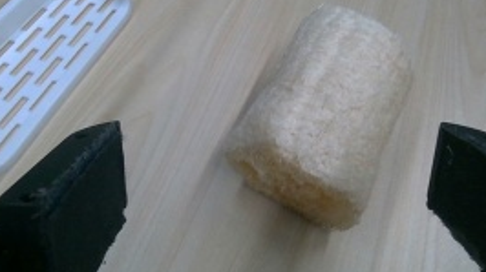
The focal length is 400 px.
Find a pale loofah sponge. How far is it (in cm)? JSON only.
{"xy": [309, 136], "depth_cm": 14.2}
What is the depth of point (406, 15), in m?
0.26
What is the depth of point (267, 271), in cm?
17.5
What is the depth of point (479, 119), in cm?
21.8
